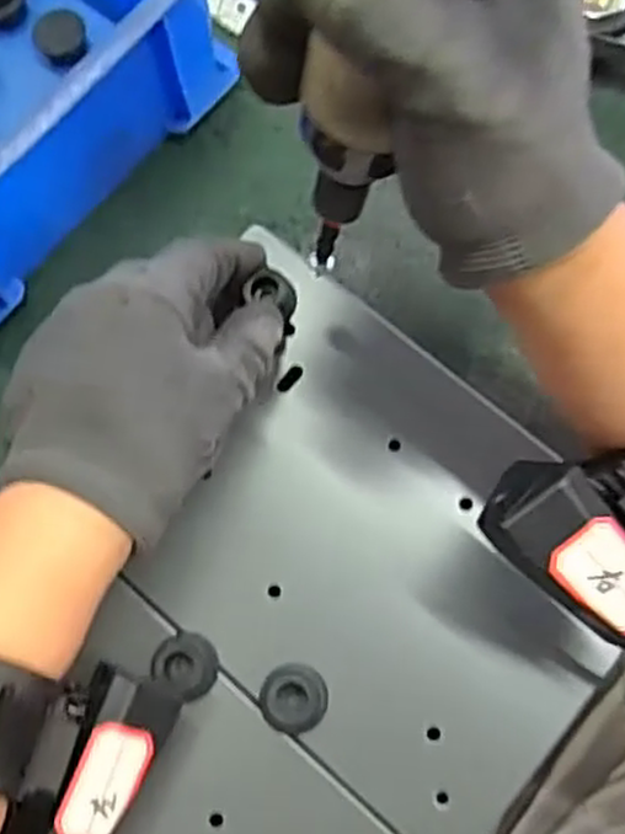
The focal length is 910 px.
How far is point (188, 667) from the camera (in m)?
0.333
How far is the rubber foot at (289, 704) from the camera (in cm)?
33.7
